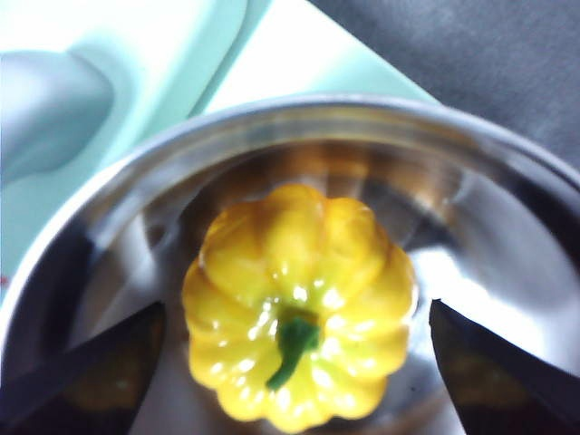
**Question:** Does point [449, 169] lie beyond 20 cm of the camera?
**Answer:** no

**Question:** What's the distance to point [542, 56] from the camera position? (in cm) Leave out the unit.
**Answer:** 20.4

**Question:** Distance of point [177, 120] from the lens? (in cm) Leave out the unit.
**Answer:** 15.9

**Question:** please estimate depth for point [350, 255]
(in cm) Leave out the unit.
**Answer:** 11.6

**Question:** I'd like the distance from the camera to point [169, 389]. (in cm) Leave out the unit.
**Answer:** 15.2

